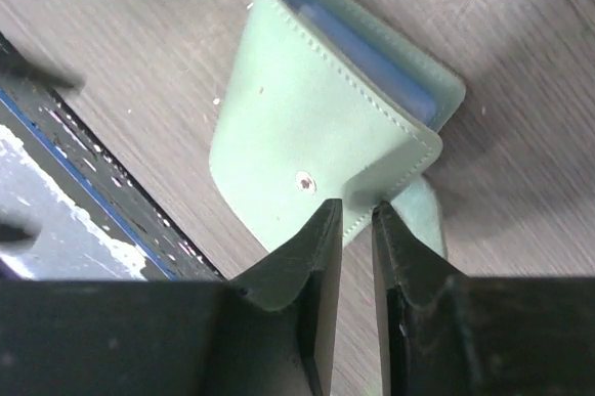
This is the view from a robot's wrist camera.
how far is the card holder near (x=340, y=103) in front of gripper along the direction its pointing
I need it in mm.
14 millimetres
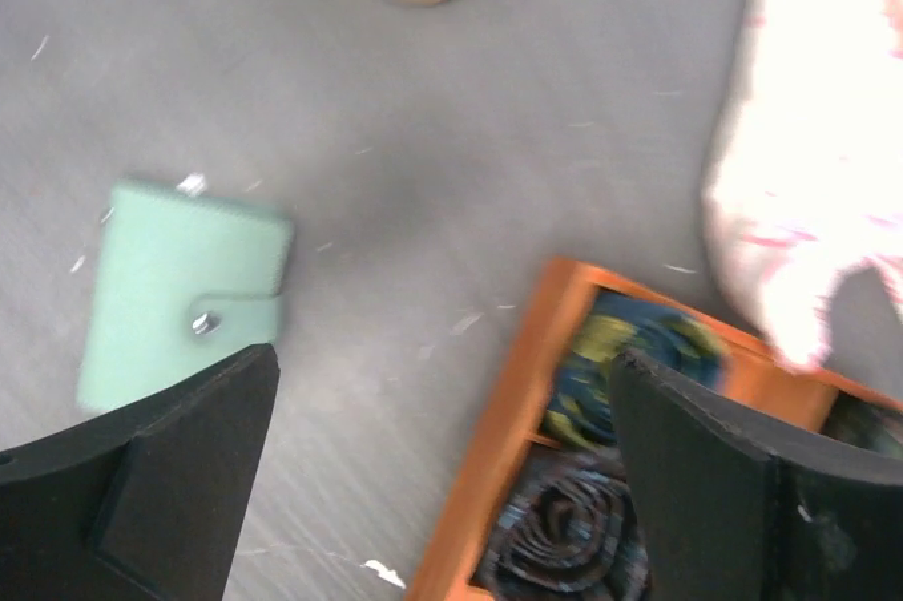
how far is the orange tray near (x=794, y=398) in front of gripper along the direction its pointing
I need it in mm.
85 millimetres
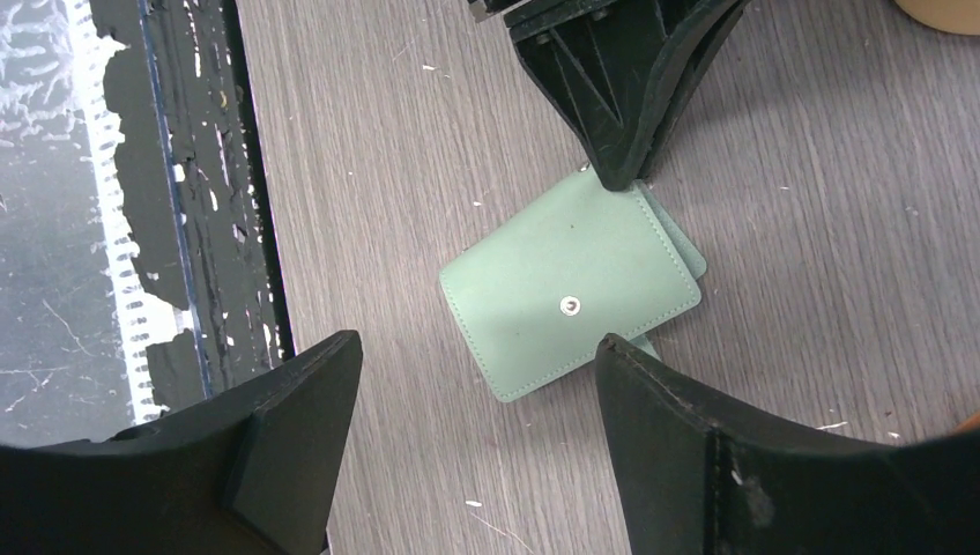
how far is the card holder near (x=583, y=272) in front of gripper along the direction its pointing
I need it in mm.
68 millimetres
